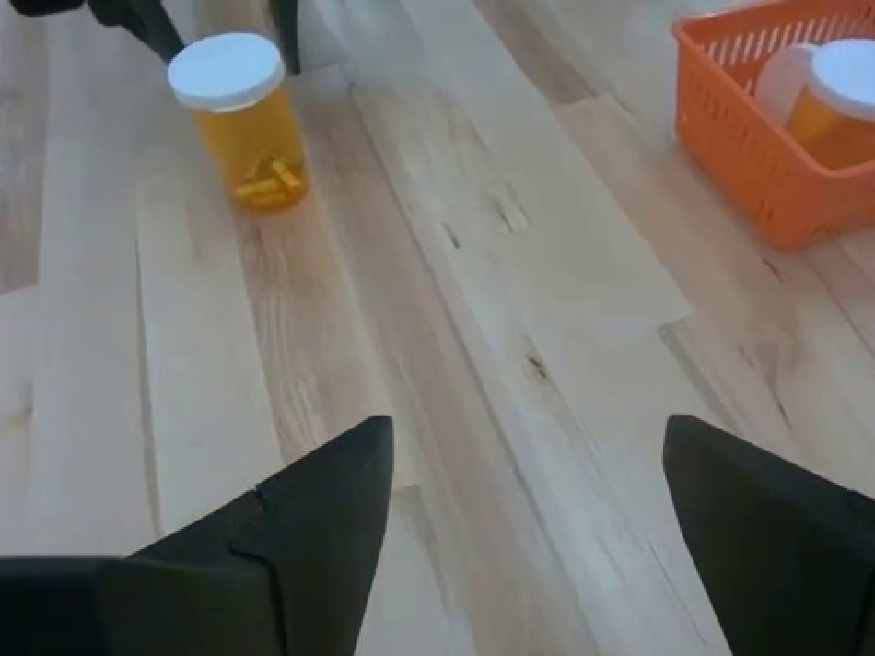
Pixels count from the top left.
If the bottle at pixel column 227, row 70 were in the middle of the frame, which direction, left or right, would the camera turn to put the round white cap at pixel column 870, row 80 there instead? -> Right
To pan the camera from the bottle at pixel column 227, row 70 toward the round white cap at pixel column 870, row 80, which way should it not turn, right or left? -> Left
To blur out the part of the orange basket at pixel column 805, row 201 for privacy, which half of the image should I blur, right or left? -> Right
